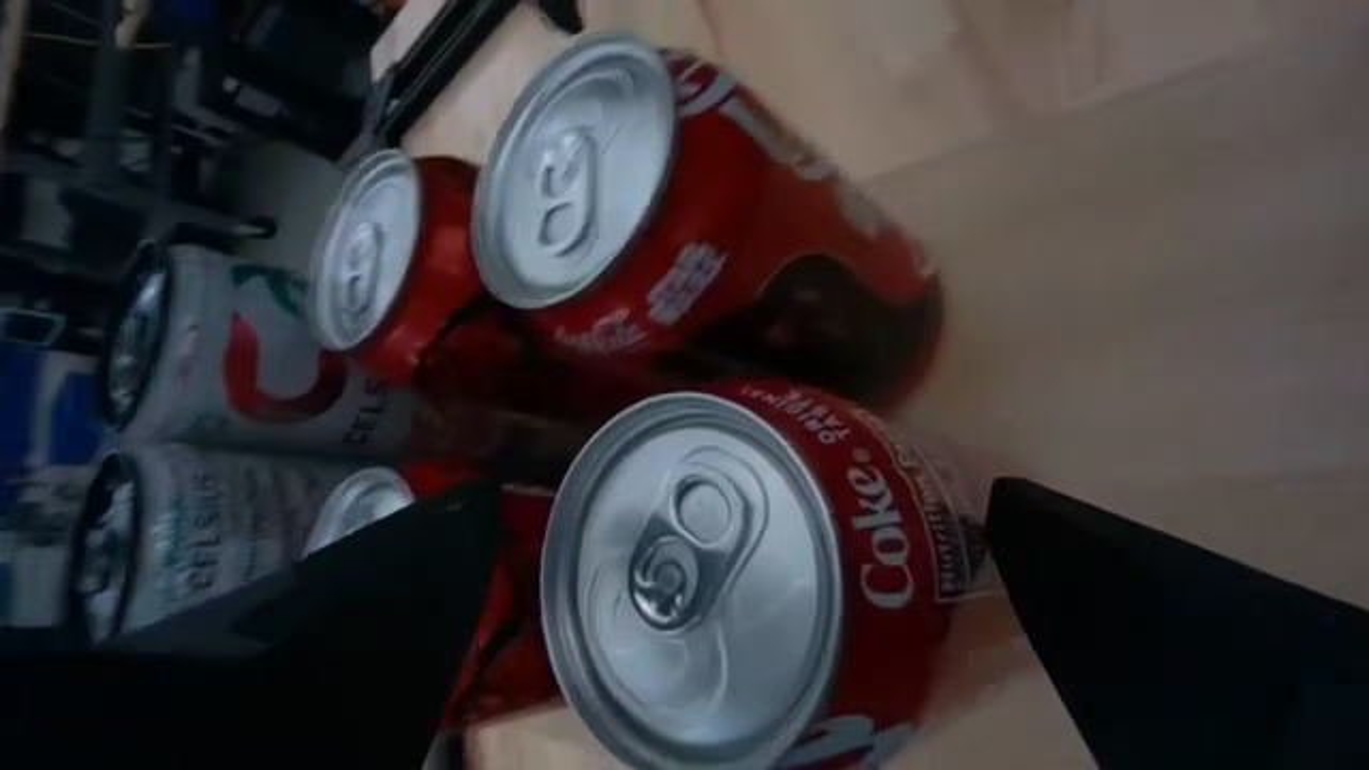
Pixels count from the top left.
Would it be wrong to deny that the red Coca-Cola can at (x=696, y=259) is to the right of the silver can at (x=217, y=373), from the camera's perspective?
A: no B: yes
B
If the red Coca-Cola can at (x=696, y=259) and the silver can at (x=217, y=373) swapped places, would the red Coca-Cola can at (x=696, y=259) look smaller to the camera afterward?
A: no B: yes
B
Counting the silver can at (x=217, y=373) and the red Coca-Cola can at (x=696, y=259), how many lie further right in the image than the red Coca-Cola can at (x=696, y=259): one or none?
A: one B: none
B
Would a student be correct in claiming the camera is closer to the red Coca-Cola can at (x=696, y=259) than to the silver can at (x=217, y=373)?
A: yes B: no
A
